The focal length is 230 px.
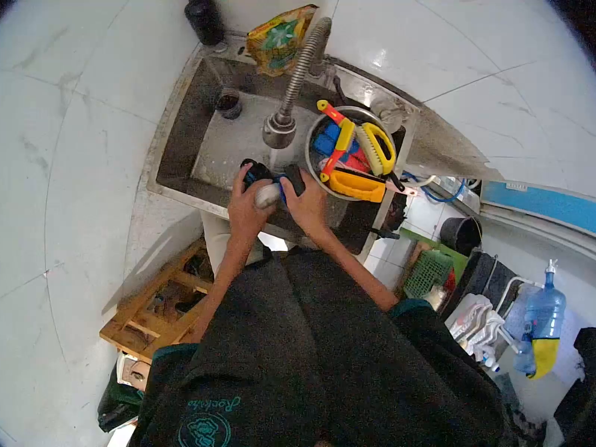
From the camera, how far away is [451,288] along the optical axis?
0.75 metres

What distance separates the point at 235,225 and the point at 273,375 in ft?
0.94

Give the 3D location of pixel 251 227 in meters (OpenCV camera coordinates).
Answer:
(-0.091, 0.007, 0.443)

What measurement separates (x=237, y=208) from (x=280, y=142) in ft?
0.56

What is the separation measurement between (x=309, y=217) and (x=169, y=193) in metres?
0.35

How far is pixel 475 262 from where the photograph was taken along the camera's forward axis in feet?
2.34

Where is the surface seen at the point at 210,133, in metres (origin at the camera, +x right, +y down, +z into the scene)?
(-0.269, -0.287, 0.642)

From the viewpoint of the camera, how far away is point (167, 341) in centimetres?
48.2

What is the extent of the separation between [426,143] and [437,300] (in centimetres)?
61.7

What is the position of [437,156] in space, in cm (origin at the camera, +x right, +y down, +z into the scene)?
(58.4, -28.1, 79.8)

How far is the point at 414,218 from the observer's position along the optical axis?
53.01 inches

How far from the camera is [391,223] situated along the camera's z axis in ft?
4.23

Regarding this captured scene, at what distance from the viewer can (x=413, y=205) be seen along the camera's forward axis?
1.33 meters

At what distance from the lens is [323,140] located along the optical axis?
48.4 centimetres

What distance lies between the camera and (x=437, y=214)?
4.353 feet

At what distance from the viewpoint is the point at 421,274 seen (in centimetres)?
117.5

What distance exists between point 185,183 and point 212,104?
0.820 ft

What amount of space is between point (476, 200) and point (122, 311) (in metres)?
1.89
